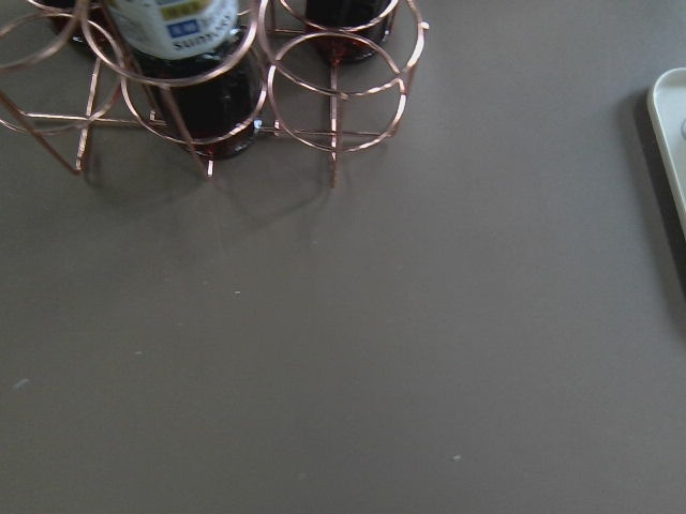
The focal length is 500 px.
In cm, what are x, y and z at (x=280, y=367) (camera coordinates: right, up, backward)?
(-4.5, -7.6, -35.2)

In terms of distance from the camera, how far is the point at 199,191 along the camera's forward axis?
15.01 inches

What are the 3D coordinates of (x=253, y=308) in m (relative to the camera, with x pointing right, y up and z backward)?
(-0.065, -0.036, -0.361)

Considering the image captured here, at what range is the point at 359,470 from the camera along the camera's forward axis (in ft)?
1.103

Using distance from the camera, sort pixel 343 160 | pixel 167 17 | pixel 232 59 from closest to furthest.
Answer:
pixel 167 17
pixel 232 59
pixel 343 160

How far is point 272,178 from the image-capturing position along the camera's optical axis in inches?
15.06

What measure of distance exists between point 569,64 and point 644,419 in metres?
0.273

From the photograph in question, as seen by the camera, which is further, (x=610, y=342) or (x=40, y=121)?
(x=40, y=121)

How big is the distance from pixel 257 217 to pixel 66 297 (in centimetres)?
15.0

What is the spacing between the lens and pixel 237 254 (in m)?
0.370

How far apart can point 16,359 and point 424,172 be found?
12.90 inches

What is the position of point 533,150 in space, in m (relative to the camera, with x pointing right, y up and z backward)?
(0.145, 0.084, -0.382)

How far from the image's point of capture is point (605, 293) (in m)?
0.359

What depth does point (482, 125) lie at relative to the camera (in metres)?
0.387

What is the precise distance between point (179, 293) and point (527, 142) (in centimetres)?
28.6

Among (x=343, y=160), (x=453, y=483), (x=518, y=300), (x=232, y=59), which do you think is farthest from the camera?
(x=343, y=160)

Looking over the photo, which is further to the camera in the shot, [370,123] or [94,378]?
[370,123]

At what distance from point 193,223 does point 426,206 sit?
0.576 feet

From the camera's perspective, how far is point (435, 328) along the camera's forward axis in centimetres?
35.6

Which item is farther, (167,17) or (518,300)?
(518,300)

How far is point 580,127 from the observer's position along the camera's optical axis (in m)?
0.386

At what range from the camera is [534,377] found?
348mm

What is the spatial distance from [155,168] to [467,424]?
0.298m
